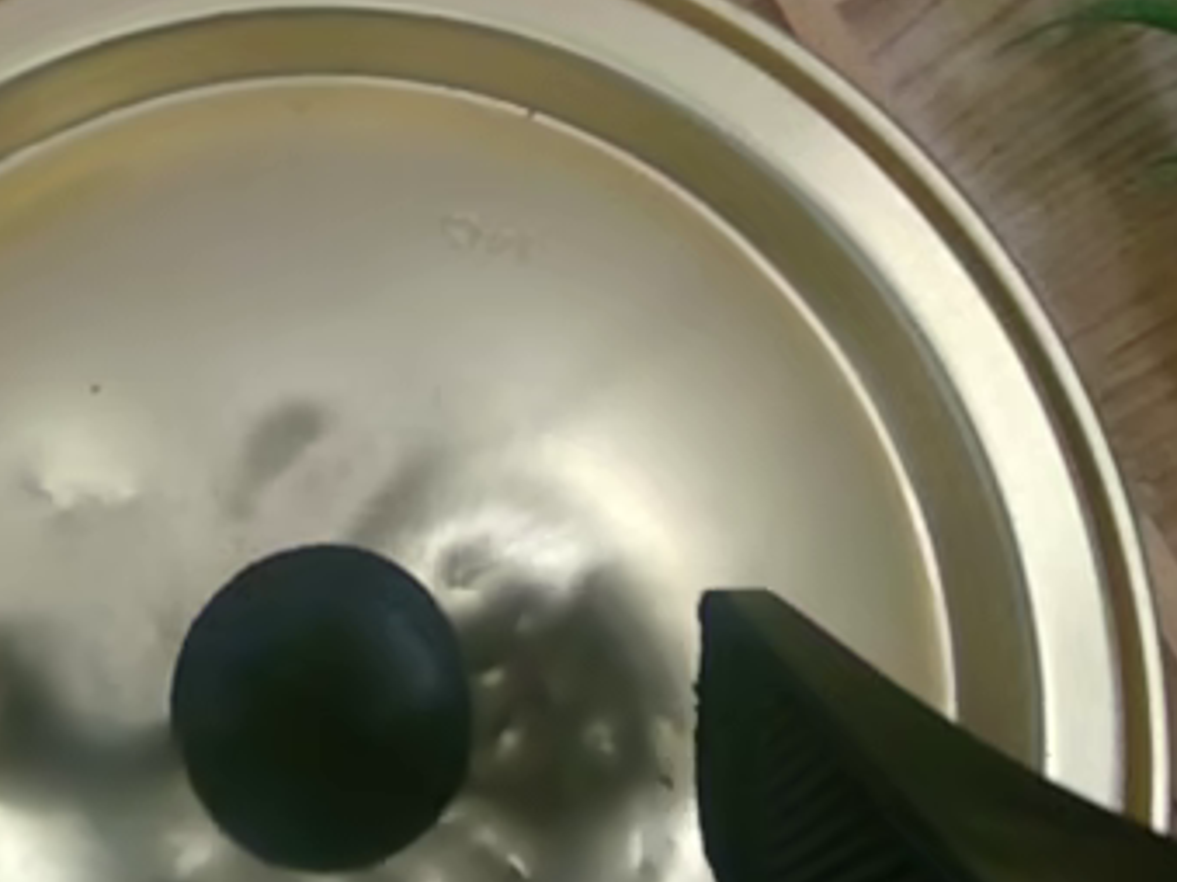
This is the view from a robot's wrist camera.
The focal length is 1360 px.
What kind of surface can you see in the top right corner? A brown, wood-look surface
How wide is the black knob at pixel (321, 699) from the gripper's point of view? Something like 2.8 cm.
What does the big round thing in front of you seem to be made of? It seems to be made of shiny metal.
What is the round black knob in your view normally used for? Lifting the lid
